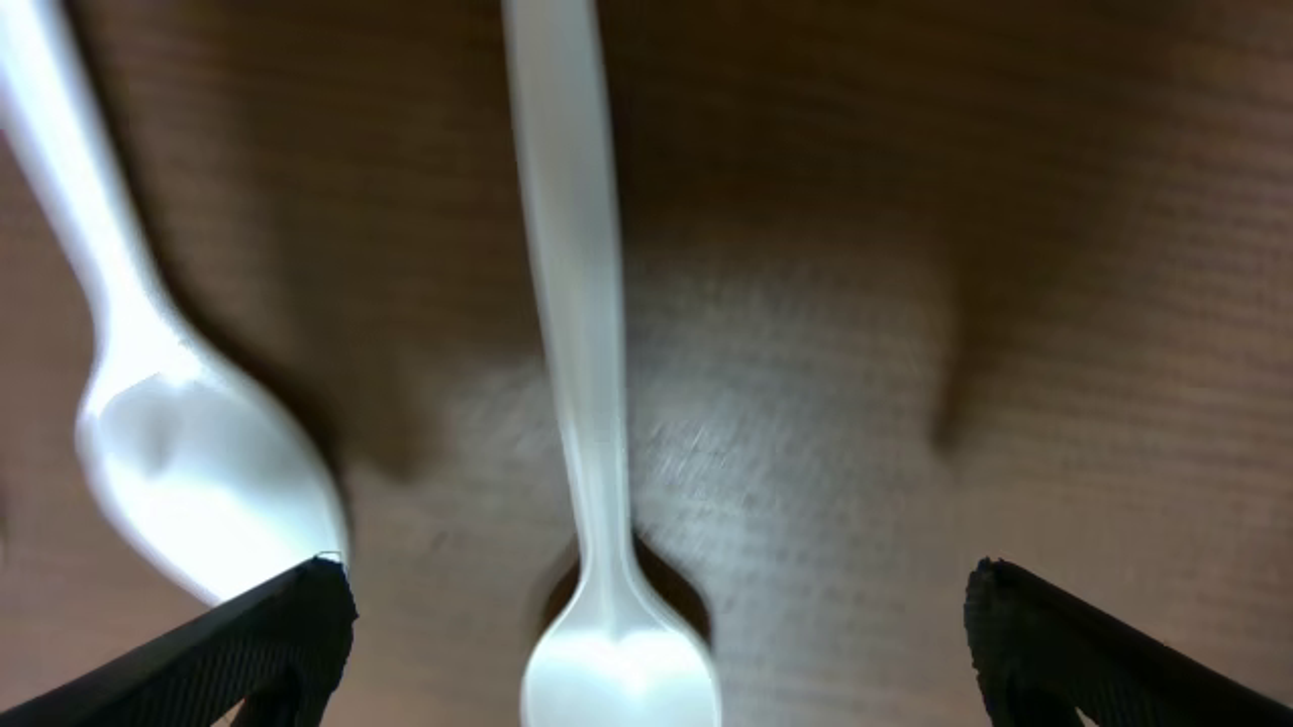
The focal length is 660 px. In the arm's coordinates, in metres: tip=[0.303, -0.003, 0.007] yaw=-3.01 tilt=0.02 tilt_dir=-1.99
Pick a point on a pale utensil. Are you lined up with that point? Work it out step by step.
Pale utensil: at (209, 477)
Going straight down, the gripper lands at: (646, 512)
Offset right in the image ≈ -0.070 m
Offset up in the image ≈ 0.009 m
Image right, in the arm's axes = (cos(yaw), sin(yaw)) = (cos(-3.01), sin(-3.01)) = (-0.991, -0.131)
Image up, in the arm's axes = (-sin(yaw), cos(yaw)) = (0.131, -0.991)
Move = offset right × image right + offset up × image up = -0.070 × (-0.991, -0.131) + 0.009 × (0.131, -0.991) = (0.071, 0.000) m
Target = tip + move = (0.303, -0.003) + (0.071, 0.000) = (0.374, -0.003) m
Length of the move = √(0.071² + 0.000²) = 0.071 m
Lined up (within 0.02 m)? 0.071 ≥ 0.02, so no
